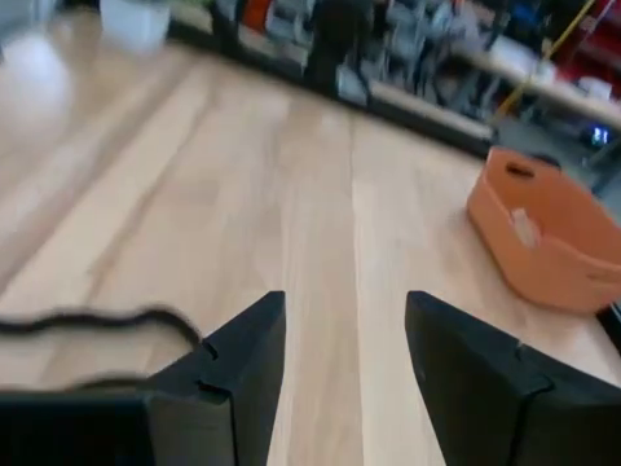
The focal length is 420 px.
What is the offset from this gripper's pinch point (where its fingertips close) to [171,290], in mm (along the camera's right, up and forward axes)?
(-105, -21, 180)

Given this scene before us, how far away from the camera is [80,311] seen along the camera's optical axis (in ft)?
0.829

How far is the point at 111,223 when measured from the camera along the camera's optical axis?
31.4 cm

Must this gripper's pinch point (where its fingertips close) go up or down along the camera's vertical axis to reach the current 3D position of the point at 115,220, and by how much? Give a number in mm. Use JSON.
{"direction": "up", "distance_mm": 29}

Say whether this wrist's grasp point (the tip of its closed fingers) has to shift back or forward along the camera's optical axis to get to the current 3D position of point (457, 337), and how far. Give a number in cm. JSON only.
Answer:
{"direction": "back", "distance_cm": 3.1}

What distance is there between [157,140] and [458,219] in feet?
1.183

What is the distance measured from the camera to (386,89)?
2.486 ft

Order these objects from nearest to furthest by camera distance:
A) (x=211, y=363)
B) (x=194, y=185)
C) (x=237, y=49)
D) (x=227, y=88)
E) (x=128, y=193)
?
1. (x=211, y=363)
2. (x=128, y=193)
3. (x=194, y=185)
4. (x=227, y=88)
5. (x=237, y=49)

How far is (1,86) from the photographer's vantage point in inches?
15.30

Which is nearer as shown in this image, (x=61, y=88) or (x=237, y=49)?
(x=61, y=88)

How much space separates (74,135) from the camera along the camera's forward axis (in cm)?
37.5

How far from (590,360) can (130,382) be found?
1.351 feet

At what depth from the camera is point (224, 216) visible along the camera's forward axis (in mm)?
367

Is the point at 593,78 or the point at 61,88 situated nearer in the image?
the point at 61,88

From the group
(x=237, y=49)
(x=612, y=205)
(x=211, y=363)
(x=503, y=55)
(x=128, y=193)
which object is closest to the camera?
(x=211, y=363)

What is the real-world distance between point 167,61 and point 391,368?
0.482m

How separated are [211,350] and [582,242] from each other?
56.4cm

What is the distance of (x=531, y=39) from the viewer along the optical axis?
326.0 centimetres

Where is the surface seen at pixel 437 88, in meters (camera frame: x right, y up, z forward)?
(0.732, 0.830, 2.434)

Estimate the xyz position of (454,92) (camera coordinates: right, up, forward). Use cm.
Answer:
(83.3, 81.2, 244.7)

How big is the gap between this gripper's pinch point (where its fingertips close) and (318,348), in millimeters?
200

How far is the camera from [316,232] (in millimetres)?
399

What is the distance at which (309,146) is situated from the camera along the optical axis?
0.526 metres

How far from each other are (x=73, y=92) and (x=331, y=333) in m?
0.357

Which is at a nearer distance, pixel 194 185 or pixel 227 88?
pixel 194 185

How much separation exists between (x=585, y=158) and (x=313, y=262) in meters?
4.219

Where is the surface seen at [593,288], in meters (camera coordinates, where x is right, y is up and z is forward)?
(0.279, -0.054, 0.418)
